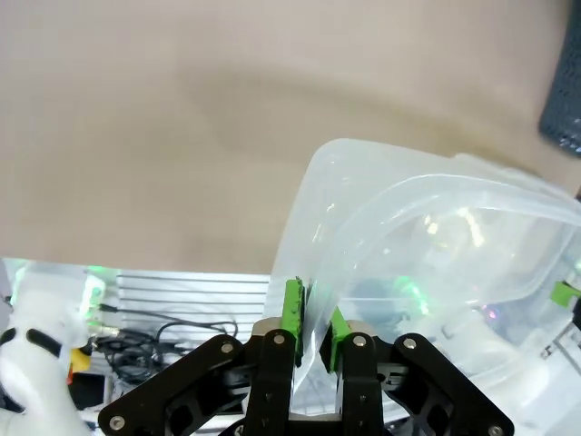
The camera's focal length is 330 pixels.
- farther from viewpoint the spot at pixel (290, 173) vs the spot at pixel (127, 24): spot at pixel (290, 173)
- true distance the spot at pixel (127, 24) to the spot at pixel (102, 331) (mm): 520
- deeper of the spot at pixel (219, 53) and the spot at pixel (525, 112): spot at pixel (525, 112)
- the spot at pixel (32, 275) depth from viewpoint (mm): 415
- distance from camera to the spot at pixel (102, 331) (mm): 522
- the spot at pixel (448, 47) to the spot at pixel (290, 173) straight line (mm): 242
